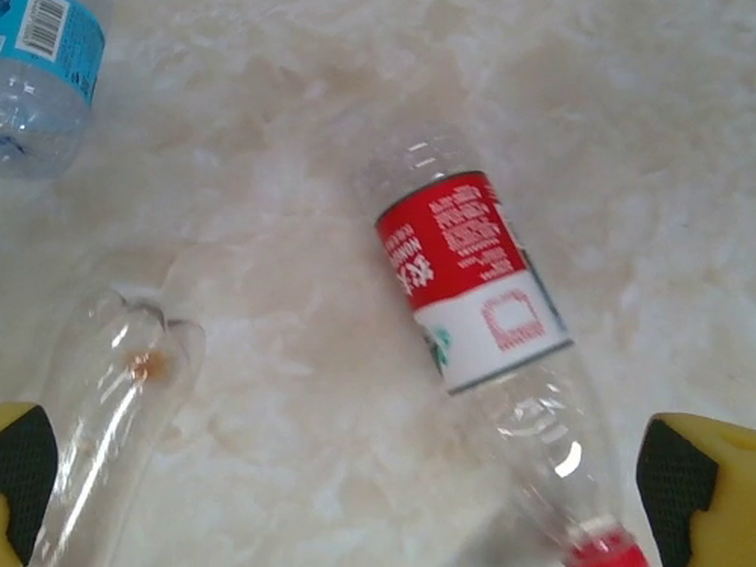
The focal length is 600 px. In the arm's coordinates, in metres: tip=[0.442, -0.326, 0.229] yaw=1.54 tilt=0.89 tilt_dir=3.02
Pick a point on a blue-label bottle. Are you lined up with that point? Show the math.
Blue-label bottle: at (20, 26)
Spot straight below the gripper: (294, 473)
Offset right in the image ~ -0.143 m
Offset up in the image ~ 0.195 m
Image right, in the arm's axes = (cos(yaw), sin(yaw)) = (cos(1.54), sin(1.54)) = (0.031, 1.000)
Image up, in the arm's axes = (-sin(yaw), cos(yaw)) = (-1.000, 0.031)
Move = offset right * image right + offset up * image up = -0.143 * (0.031, 1.000) + 0.195 * (-1.000, 0.031) = (-0.199, -0.137) m
New position = tip + move = (0.442, -0.326) + (-0.199, -0.137) = (0.243, -0.463) m
Length of the move = sqrt((-0.199)**2 + (-0.137)**2) = 0.242 m
Lined up (within 0.02 m)? 0.242 >= 0.02, so no
